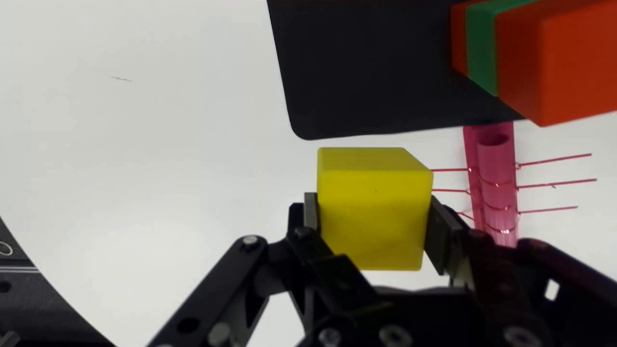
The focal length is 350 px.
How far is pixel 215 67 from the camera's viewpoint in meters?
0.33

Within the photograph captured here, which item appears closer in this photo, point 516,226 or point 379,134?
point 379,134

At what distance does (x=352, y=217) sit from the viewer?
0.518ft

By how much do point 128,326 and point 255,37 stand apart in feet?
1.62

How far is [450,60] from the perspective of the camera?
0.30 m

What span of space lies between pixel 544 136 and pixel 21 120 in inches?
21.26

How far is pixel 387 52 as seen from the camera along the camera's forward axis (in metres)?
0.31

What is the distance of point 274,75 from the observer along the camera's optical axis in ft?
1.09

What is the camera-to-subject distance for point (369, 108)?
33.4 centimetres

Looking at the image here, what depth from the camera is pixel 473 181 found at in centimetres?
35.7

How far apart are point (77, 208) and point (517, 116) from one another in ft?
1.65

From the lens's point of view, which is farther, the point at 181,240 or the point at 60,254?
the point at 60,254

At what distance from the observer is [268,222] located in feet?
1.37

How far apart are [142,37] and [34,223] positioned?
313mm

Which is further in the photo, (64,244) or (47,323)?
(47,323)

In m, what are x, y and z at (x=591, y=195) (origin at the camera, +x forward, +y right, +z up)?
(0.355, 0.285, -0.021)

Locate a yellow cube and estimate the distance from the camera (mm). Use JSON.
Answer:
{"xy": [376, 207], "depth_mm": 156}

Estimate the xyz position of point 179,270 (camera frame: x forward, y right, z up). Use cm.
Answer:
(47.7, -17.5, -12.9)
